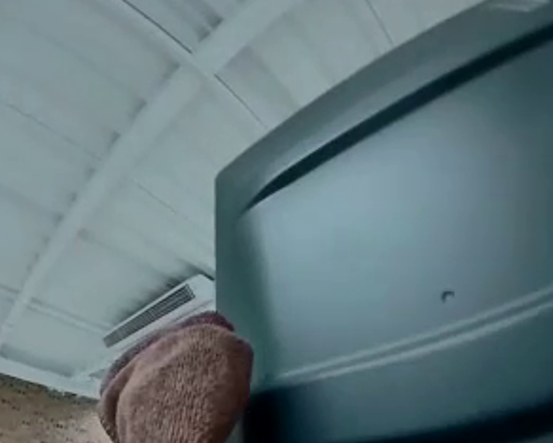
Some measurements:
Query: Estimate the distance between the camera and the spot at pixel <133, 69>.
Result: 46.4 in
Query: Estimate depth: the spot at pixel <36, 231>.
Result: 60.2 in
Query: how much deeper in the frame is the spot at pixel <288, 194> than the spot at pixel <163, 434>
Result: 4.1 in
